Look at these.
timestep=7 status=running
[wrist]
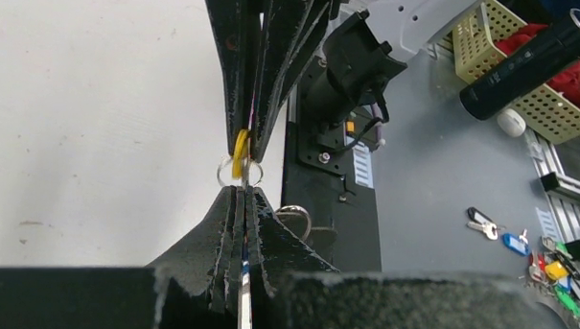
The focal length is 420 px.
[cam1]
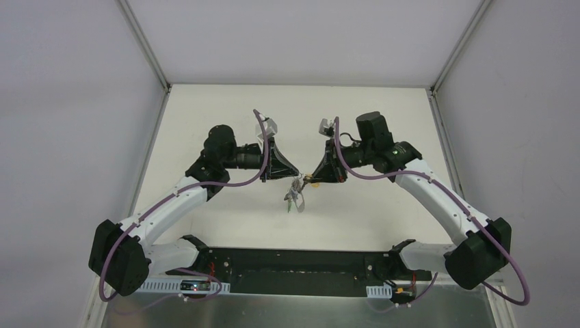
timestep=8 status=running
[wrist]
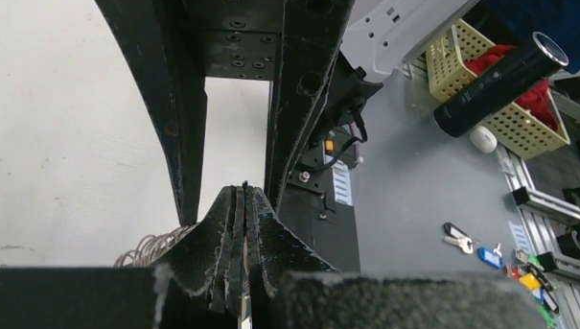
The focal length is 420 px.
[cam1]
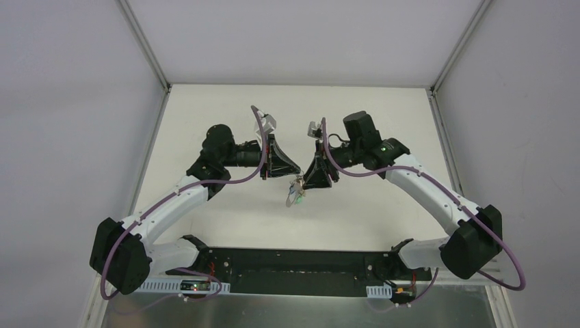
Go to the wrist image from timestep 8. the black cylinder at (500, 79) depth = 713 mm
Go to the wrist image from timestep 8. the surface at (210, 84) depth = 550 mm
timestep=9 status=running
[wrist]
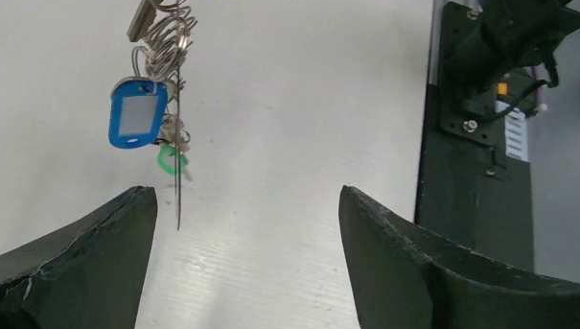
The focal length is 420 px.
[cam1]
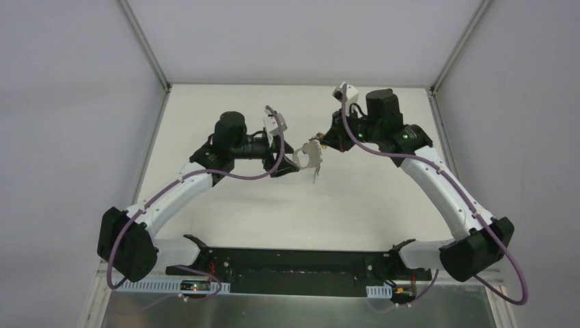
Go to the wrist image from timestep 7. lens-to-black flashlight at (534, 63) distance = 681 mm
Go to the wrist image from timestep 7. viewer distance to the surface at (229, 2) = 150 mm
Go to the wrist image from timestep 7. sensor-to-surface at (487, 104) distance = 755 mm
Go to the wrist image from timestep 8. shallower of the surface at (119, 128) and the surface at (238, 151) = the surface at (119, 128)
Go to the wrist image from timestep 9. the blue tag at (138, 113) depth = 170 mm
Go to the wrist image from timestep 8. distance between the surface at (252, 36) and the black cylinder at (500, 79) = 657 mm
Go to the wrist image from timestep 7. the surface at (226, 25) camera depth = 157 mm
